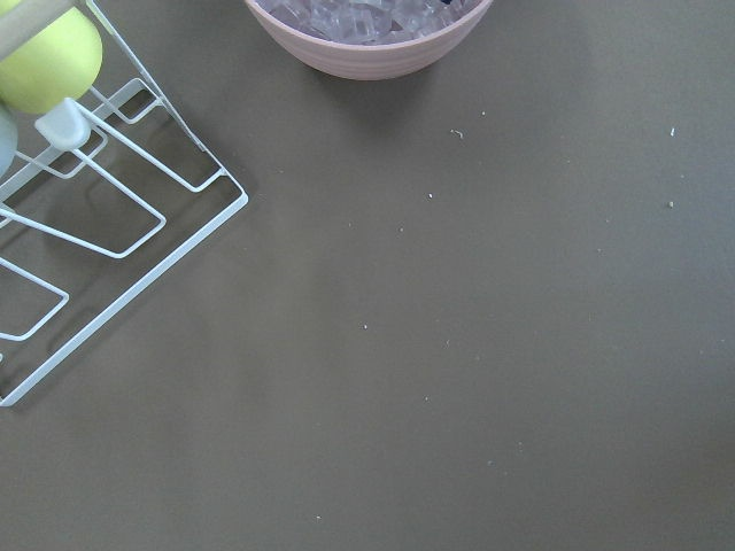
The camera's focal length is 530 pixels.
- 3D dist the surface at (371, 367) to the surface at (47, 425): 23.1cm
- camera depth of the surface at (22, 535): 36.1cm
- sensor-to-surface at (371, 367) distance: 38.1cm
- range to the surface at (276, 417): 37.5cm
